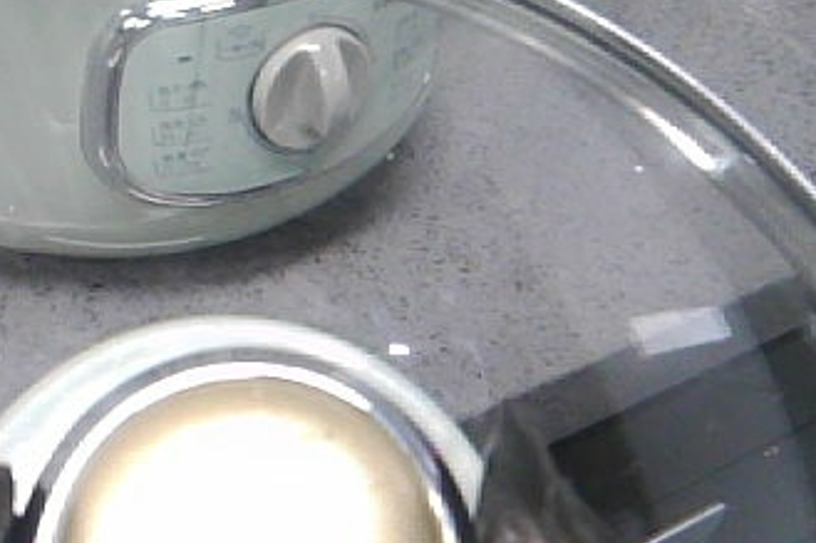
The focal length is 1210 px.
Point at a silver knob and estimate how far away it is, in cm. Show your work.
Location: (308, 90)
Edge pixels: (256, 125), (367, 51)
Apparent size = √((367 − 256)² + (125 − 51)²) = 133 px
Real size ≈ 3.9 cm
Depth = focal length × real size / apparent size = 1210 × 3.9 / 133 = 35.5 cm
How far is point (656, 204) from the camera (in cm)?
44.9
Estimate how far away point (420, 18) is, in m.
0.373
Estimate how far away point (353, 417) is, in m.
0.116
